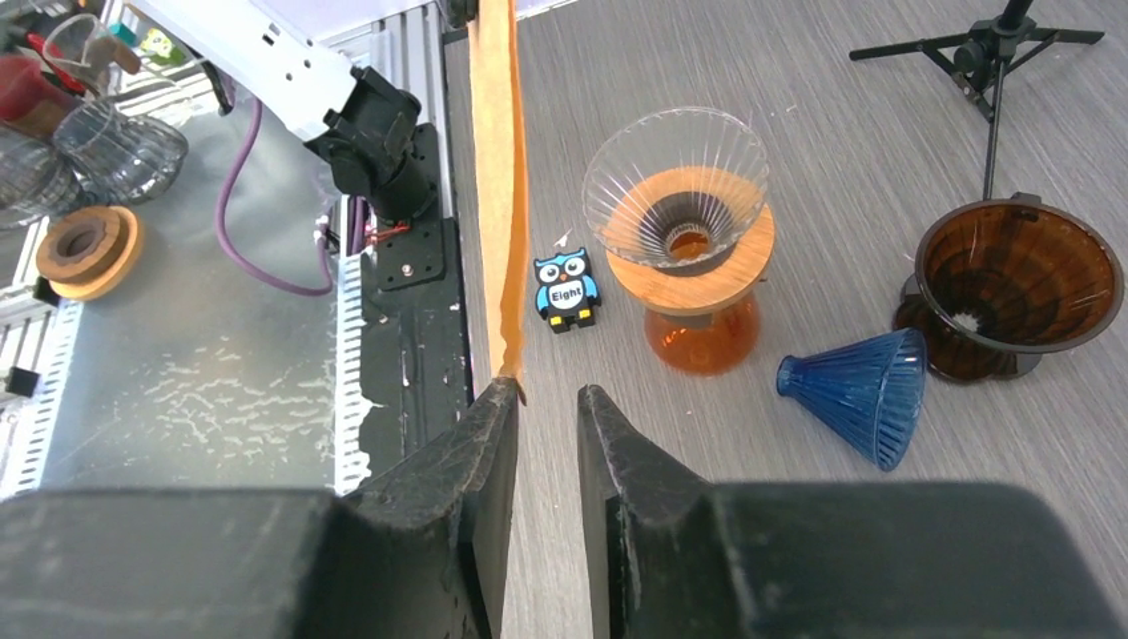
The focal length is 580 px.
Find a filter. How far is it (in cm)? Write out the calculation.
Pixel: (855, 385)
Opposite edges: (830, 426), (901, 330)
Span in pixels = sqrt((901 - 830)**2 + (426 - 330)**2) = 119 px
Actual span ~ 7.6 cm
Distance = focal length * actual span / span in pixels = 580 * 7.6 / 119 = 37.0 cm
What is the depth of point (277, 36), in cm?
42.1
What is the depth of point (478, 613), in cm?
7.7
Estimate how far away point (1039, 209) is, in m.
0.360
